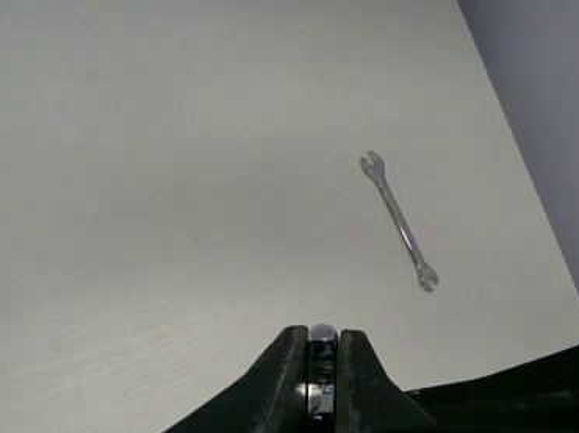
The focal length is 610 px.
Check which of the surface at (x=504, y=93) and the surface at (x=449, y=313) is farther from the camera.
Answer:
surface at (x=504, y=93)
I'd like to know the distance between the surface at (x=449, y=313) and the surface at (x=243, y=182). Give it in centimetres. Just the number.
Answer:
22.7
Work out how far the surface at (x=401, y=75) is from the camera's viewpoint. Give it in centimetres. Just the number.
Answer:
62.6
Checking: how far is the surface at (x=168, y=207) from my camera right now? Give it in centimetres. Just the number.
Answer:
42.1
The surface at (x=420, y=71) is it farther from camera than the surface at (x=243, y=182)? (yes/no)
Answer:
Yes.
